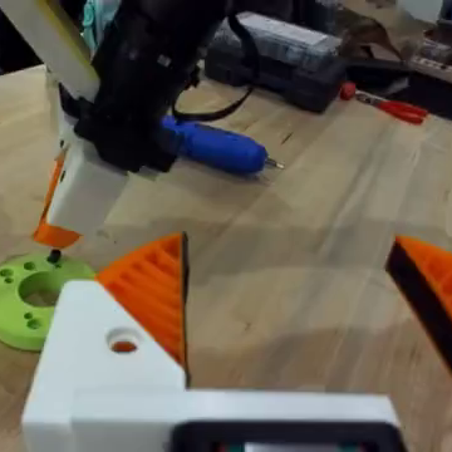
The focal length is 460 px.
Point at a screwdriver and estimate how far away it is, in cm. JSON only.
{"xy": [225, 150], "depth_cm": 55.3}
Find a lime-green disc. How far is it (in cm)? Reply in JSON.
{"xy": [24, 284], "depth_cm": 35.4}
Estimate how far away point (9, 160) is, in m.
0.524
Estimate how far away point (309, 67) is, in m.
0.771
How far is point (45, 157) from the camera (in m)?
0.541
